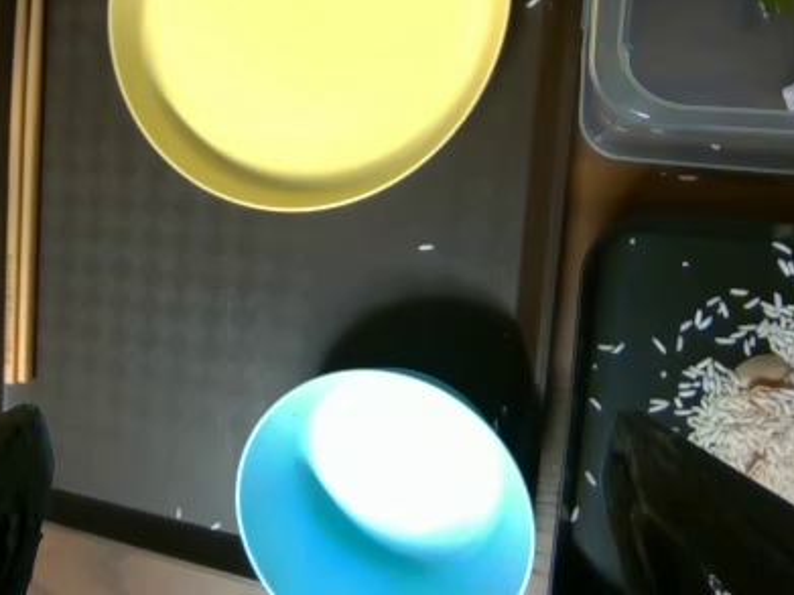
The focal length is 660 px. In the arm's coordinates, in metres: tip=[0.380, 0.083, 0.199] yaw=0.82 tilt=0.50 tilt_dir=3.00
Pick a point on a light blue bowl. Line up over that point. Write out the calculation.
Light blue bowl: pixel (313, 553)
Where the gripper would land: (459, 297)
Gap right in the image: about -0.058 m
Gap up in the image: about -0.111 m
Image right, in the arm's axes = (cos(yaw), sin(yaw)) = (cos(0.82), sin(0.82)) = (0.682, 0.731)
Image up, in the arm's axes = (-sin(yaw), cos(yaw)) = (-0.731, 0.682)
Move = gap right * image right + gap up * image up = -0.058 * (0.682, 0.731) + (-0.111) * (-0.731, 0.682) = (0.042, -0.118) m
Target = tip + move = (0.380, 0.083) + (0.042, -0.118) = (0.422, -0.035) m
Distance to move = sqrt(0.042^2 + (-0.118)^2) = 0.125 m
Lined up to begin with (within 0.02 m)? 0.125 >= 0.02, so no
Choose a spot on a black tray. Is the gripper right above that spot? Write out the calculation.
Black tray: pixel (665, 262)
Where the gripper would land: (459, 297)
Gap right in the image: about 0.082 m
Gap up in the image: about 0.018 m
Image right, in the arm's axes = (cos(yaw), sin(yaw)) = (cos(0.82), sin(0.82)) = (0.682, 0.731)
Image up, in the arm's axes = (-sin(yaw), cos(yaw)) = (-0.731, 0.682)
Move = gap right * image right + gap up * image up = 0.082 * (0.682, 0.731) + 0.018 * (-0.731, 0.682) = (0.043, 0.072) m
Target = tip + move = (0.380, 0.083) + (0.043, 0.072) = (0.423, 0.155) m
Distance to move = sqrt(0.043^2 + 0.072^2) = 0.084 m
Lined up (within 0.02 m)? 0.084 >= 0.02, so no
